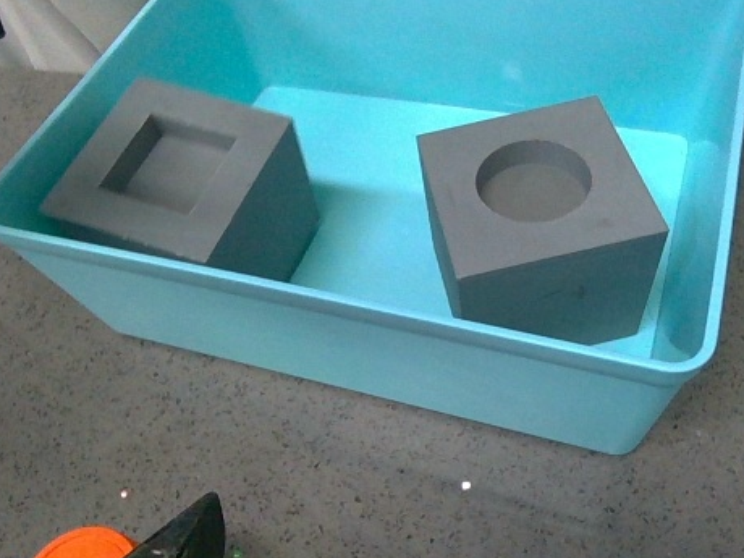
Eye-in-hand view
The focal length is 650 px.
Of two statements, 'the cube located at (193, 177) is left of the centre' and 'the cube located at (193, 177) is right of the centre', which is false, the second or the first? the second
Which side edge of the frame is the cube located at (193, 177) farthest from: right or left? right
